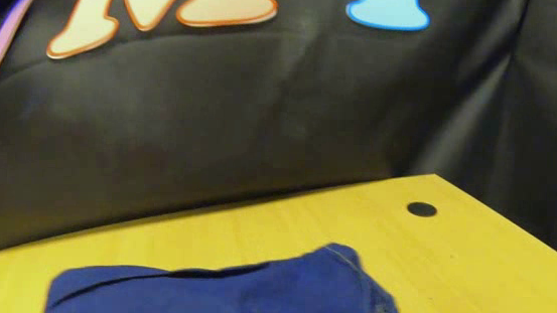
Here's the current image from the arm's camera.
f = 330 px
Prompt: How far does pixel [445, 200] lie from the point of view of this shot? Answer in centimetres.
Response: 46.2 centimetres

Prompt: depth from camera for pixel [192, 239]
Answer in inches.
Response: 18.1 inches

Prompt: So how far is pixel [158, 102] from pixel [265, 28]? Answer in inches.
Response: 7.4 inches

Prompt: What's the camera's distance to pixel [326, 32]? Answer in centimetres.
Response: 45.5 centimetres

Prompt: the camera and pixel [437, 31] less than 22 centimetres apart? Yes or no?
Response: no

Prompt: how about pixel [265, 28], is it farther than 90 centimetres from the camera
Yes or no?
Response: no

